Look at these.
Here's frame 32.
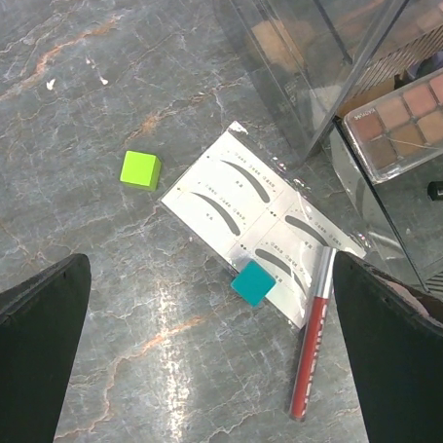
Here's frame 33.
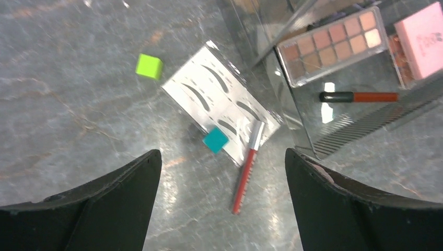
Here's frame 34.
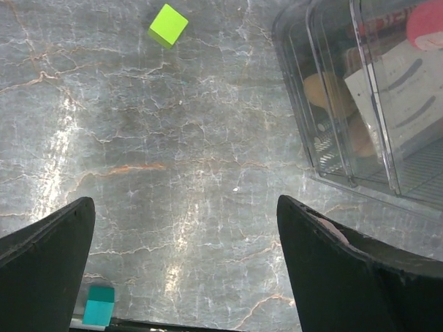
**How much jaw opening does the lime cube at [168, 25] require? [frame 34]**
Around 2.5 centimeters

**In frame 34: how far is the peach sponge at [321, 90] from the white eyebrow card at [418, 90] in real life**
Around 9.2 centimeters

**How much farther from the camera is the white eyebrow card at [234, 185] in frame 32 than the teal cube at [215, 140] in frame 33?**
6.1 centimeters

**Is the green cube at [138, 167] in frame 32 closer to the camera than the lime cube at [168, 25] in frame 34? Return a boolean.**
False

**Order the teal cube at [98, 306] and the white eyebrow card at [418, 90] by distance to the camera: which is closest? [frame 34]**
The white eyebrow card

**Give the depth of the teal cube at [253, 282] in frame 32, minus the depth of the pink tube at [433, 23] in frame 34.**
14.3 centimeters

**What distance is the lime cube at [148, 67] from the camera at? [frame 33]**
Around 27.6 centimeters

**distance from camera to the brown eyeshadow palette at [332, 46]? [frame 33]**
Around 26.1 centimeters

